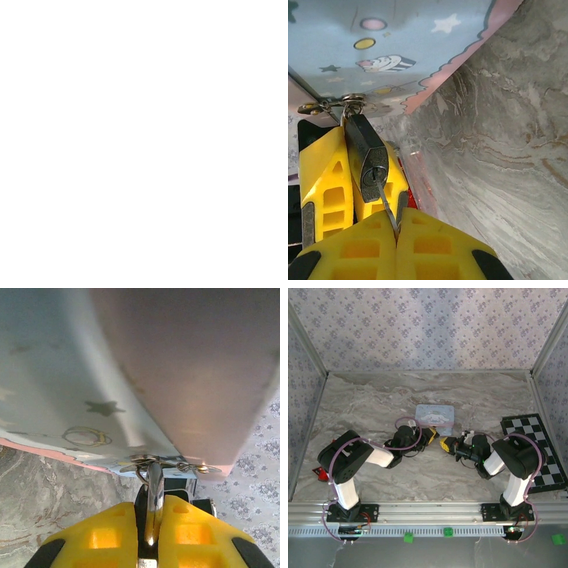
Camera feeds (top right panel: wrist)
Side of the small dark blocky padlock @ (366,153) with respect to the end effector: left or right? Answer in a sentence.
To line up with the small dark blocky padlock @ (366,153), the gripper must shift left.
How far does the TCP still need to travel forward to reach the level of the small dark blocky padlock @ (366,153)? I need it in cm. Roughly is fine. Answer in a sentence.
The along-axis distance from the fingertips to the small dark blocky padlock @ (366,153) works out to 2 cm.
